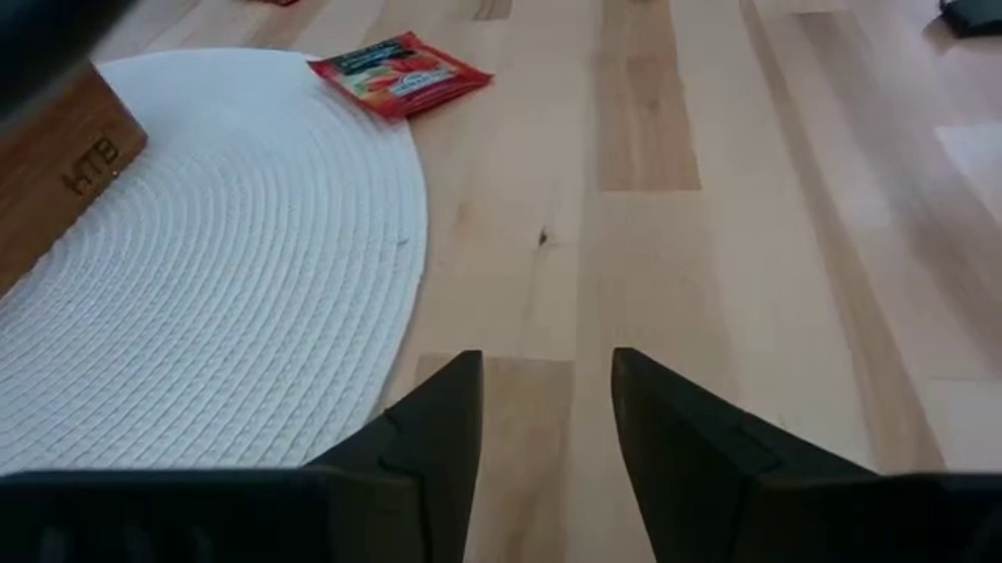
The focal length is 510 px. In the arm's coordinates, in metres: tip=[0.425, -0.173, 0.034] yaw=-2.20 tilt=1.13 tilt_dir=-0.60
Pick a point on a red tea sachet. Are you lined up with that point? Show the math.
Red tea sachet: at (403, 75)
Going straight down, the gripper lands at: (553, 453)
Offset right in the picture ≈ -0.061 m
Offset up in the picture ≈ 0.187 m
Picture right, in the arm's axes = (cos(yaw), sin(yaw)) = (cos(-2.20), sin(-2.20)) = (-0.589, -0.808)
Picture up, in the arm's axes = (-sin(yaw), cos(yaw)) = (0.808, -0.589)
Move = offset right * picture right + offset up * picture up = -0.061 * (-0.589, -0.808) + 0.187 * (0.808, -0.589) = (0.187, -0.061) m
New position = tip + move = (0.425, -0.173) + (0.187, -0.061) = (0.612, -0.234) m
Length of the move = sqrt(0.187^2 + (-0.061)^2) = 0.197 m
Lined up (within 0.02 m)? 0.197 >= 0.02, so no
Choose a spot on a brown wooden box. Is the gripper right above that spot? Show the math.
Brown wooden box: at (63, 163)
Going straight down, the gripper lands at: (553, 453)
Offset right in the picture ≈ -0.195 m
Offset up in the picture ≈ 0.119 m
Picture right, in the arm's axes = (cos(yaw), sin(yaw)) = (cos(-2.20), sin(-2.20)) = (-0.589, -0.808)
Picture up, in the arm's axes = (-sin(yaw), cos(yaw)) = (0.808, -0.589)
Move = offset right * picture right + offset up * picture up = -0.195 * (-0.589, -0.808) + 0.119 * (0.808, -0.589) = (0.211, 0.087) m
New position = tip + move = (0.425, -0.173) + (0.211, 0.087) = (0.636, -0.086) m
Length of the move = sqrt(0.211^2 + 0.087^2) = 0.228 m
Lined up (within 0.02 m)? 0.228 >= 0.02, so no
